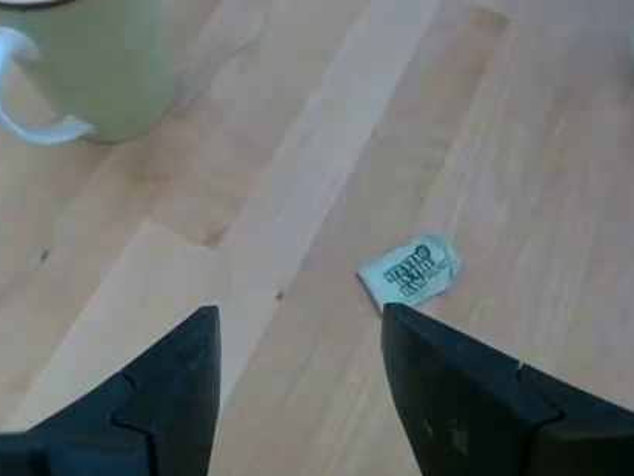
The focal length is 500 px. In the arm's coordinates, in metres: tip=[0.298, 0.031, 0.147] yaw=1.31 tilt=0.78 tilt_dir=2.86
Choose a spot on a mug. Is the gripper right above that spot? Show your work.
Mug: at (68, 3)
Spot straight below the gripper: (268, 403)
Error right in the picture: about -0.089 m
Error up in the picture: about 0.152 m
Picture right, in the arm's axes = (cos(yaw), sin(yaw)) = (cos(1.31), sin(1.31)) = (0.258, 0.966)
Picture up, in the arm's axes = (-sin(yaw), cos(yaw)) = (-0.966, 0.258)
Move = error right * picture right + error up * picture up = -0.089 * (0.258, 0.966) + 0.152 * (-0.966, 0.258) = (-0.170, -0.047) m
Goal = tip + move = (0.298, 0.031) + (-0.170, -0.047) = (0.128, -0.016) m
Length of the move = sqrt((-0.170)^2 + (-0.047)^2) = 0.176 m
Lined up (within 0.02 m)? 0.176 >= 0.02, so no
